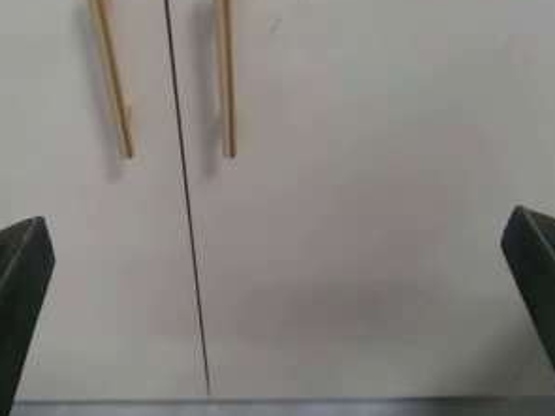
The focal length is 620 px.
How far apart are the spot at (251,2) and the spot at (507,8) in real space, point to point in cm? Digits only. 16.6
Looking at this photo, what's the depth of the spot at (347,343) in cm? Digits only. 69.6
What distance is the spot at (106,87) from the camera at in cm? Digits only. 43.8
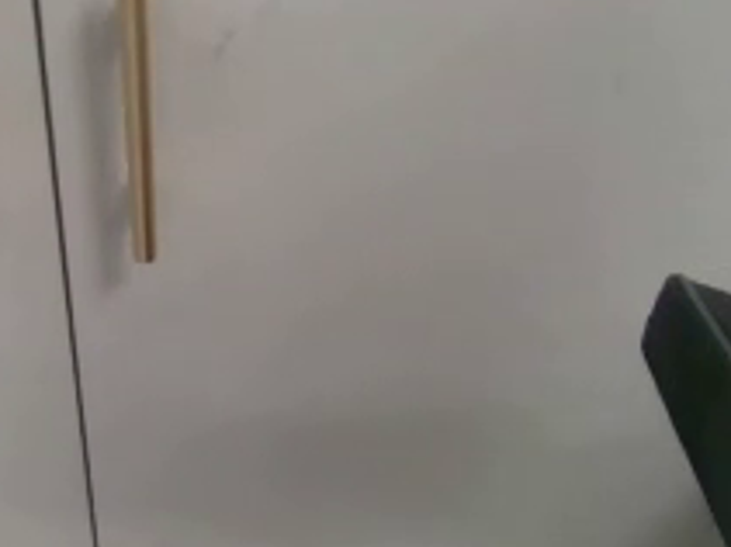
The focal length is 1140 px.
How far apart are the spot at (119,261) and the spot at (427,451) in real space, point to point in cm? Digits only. 22.9
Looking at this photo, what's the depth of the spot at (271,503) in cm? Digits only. 66.8
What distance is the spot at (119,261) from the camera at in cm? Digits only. 51.1
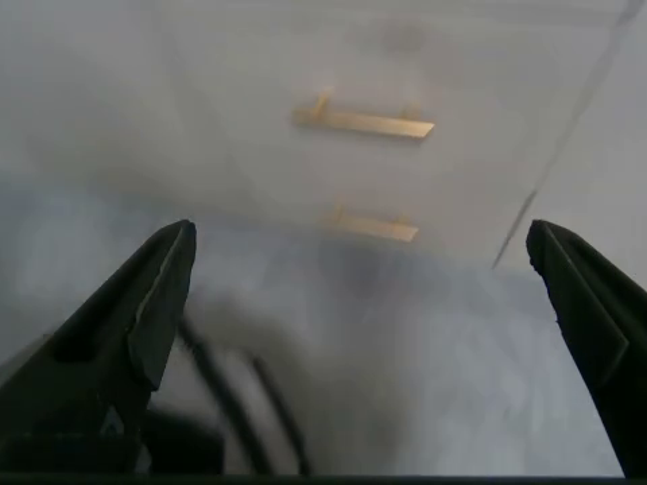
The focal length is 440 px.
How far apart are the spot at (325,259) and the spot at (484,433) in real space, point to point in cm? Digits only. 37.9
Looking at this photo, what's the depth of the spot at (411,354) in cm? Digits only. 71.1
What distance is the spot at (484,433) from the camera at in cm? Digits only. 65.7
